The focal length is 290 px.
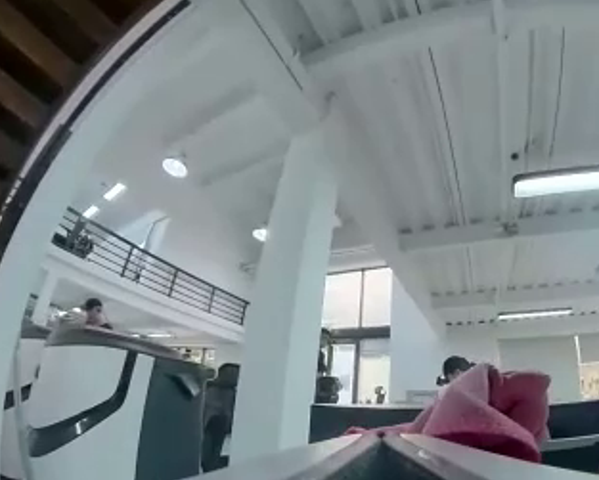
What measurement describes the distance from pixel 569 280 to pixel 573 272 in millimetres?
254

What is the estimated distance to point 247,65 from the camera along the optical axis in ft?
4.729

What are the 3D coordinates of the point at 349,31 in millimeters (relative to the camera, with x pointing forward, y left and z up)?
(1421, -208, 1132)

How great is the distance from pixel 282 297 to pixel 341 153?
1012 mm

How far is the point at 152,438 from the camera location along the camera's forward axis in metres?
0.933

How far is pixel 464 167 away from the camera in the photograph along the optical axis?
6.487 ft

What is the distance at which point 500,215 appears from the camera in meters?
2.284

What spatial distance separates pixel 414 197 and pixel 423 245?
0.551 metres

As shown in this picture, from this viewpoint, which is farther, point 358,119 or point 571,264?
point 571,264

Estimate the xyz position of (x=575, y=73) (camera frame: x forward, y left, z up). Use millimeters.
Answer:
(1110, -1477, 1070)

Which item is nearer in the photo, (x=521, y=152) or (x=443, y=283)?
(x=521, y=152)

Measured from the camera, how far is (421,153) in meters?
1.997

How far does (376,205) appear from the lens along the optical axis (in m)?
2.383

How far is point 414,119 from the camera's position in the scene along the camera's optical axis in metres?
1.775

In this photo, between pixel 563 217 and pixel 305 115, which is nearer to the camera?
pixel 305 115

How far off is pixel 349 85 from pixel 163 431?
78.44 inches

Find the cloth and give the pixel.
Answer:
(494, 408)

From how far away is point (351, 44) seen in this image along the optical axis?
1359 millimetres
